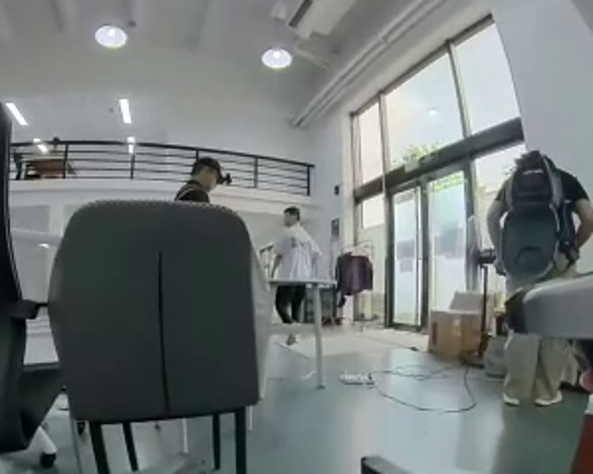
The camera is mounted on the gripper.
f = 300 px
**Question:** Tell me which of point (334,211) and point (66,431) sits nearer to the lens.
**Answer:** point (66,431)

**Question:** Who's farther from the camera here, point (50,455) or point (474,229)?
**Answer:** point (474,229)

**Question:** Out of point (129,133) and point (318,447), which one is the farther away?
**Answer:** point (129,133)

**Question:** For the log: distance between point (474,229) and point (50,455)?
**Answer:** ~4.40 m

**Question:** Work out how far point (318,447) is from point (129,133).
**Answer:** ~6.35 m

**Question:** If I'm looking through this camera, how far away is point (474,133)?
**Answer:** ~3.87 m

